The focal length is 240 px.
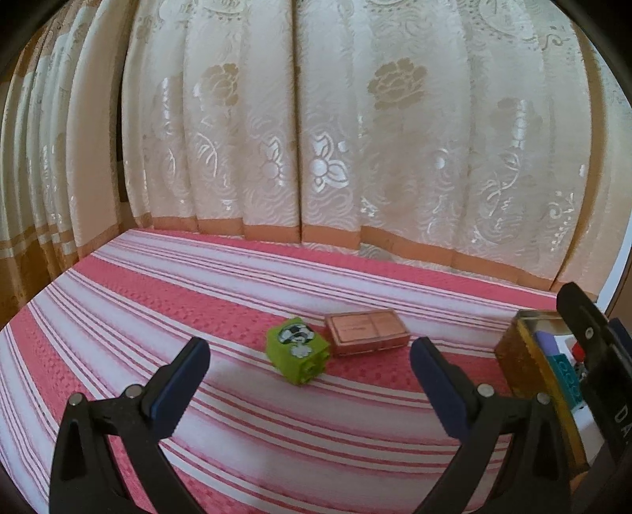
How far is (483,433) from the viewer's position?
4.3cm

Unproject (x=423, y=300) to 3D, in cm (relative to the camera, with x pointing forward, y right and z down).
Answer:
(27.7, 14.3, 3.8)

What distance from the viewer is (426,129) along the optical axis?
9.76 inches

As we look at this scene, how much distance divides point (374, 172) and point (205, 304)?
0.937 feet

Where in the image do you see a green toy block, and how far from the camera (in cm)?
[298,351], 16.5 cm

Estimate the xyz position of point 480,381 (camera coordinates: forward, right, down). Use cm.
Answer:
(16.8, 16.1, 10.5)

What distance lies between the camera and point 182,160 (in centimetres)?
33.6

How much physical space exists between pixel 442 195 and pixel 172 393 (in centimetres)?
35.1

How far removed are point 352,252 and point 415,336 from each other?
0.576ft

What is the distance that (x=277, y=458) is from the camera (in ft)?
0.39

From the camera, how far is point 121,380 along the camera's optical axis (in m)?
0.14

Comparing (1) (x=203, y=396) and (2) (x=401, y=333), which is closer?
(1) (x=203, y=396)

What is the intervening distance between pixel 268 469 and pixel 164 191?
17.48 inches

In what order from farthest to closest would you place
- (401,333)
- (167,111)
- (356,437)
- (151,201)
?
(151,201)
(167,111)
(401,333)
(356,437)

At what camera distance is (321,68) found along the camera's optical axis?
220 millimetres

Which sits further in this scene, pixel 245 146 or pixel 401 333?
pixel 245 146

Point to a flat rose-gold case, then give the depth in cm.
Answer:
(366,331), 20.5 cm

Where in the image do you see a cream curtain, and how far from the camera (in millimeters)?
(336, 138), 271 millimeters

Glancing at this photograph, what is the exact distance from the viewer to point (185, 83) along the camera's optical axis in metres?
0.26

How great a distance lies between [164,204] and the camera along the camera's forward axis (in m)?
0.39
